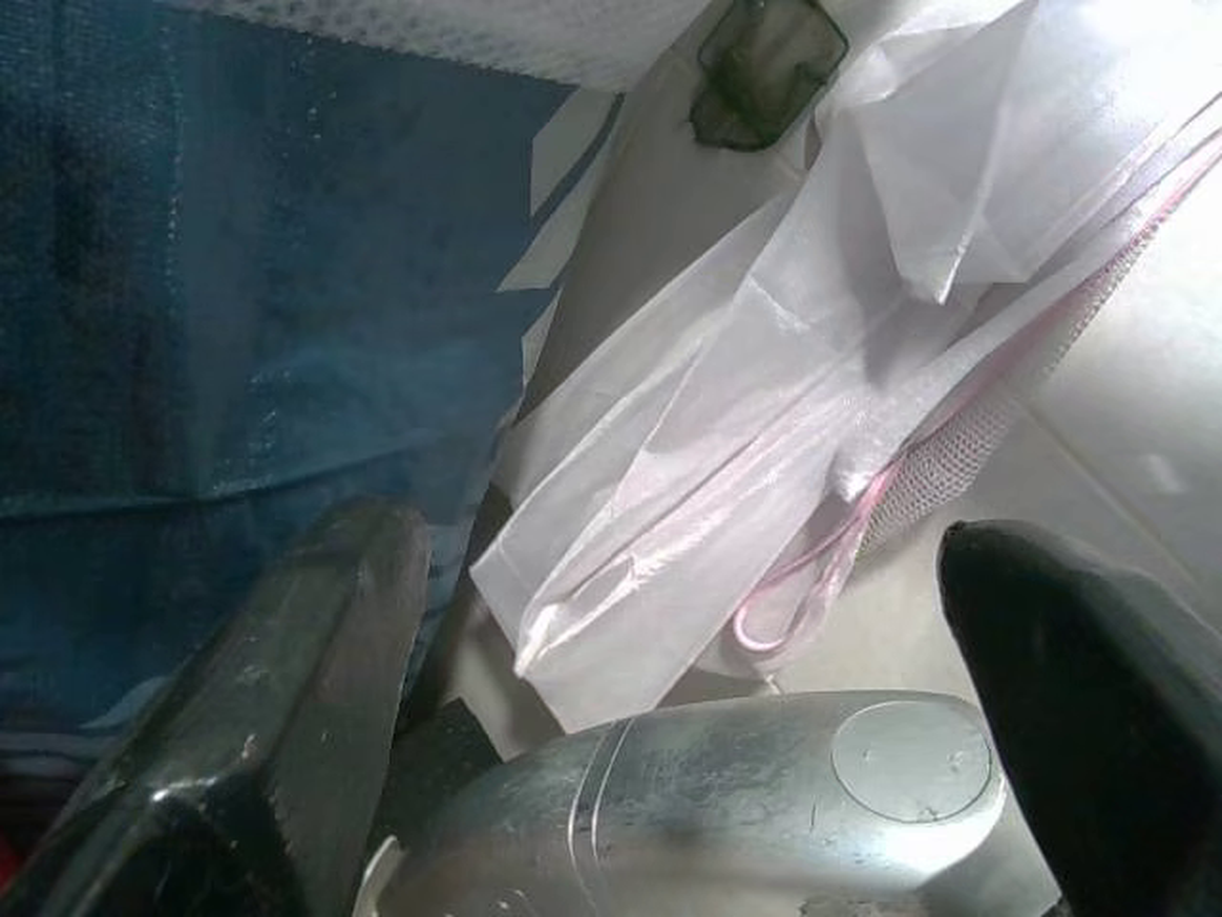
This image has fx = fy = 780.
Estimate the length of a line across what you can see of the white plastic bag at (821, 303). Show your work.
Real size ≈ 16.0 cm
Edge pixels: (742, 226), (942, 420)
Apparent size = √((942 − 742)² + (420 − 226)²) = 279 px
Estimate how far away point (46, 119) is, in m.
0.227
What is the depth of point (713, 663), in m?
0.566
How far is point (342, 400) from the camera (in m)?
0.397
